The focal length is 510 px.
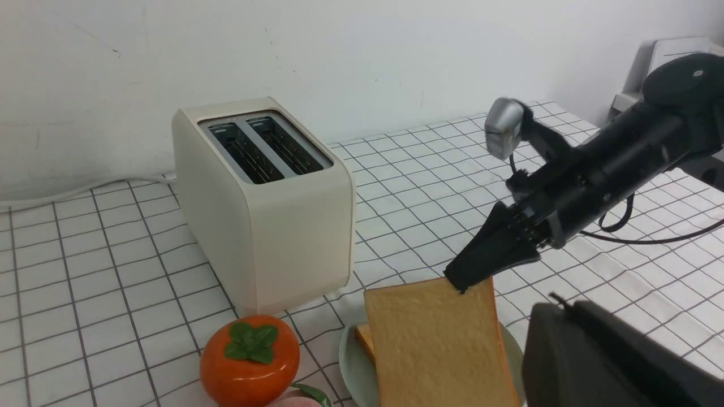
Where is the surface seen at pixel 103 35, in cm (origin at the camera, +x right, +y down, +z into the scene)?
(-31.9, -21.3, 62.5)

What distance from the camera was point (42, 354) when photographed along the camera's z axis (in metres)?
0.481

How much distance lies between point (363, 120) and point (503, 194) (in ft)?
0.897

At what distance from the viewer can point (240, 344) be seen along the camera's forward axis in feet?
1.445

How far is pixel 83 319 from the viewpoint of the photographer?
0.518 meters

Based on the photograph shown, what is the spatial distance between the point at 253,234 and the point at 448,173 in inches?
17.84

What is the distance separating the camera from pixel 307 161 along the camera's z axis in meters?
0.527

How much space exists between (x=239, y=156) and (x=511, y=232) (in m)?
0.282

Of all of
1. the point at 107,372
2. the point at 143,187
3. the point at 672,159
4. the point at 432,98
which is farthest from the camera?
the point at 432,98

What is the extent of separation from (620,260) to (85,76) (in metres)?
0.728

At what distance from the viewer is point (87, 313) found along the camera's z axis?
1.724ft

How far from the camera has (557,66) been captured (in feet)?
3.490

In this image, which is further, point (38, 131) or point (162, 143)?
point (162, 143)

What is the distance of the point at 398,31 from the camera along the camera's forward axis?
826mm

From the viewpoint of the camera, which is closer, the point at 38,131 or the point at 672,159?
the point at 672,159

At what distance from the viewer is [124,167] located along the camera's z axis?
729mm

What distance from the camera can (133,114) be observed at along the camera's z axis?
695mm

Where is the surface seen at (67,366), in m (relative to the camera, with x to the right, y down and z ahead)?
(-0.275, 0.144, 0.473)

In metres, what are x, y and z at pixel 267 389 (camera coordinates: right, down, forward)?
(-0.082, 0.151, 0.428)

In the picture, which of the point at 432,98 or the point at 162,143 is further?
the point at 432,98

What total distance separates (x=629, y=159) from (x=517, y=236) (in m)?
0.102

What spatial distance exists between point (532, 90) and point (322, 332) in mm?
762

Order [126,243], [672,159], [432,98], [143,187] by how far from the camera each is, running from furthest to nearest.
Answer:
[432,98]
[143,187]
[126,243]
[672,159]
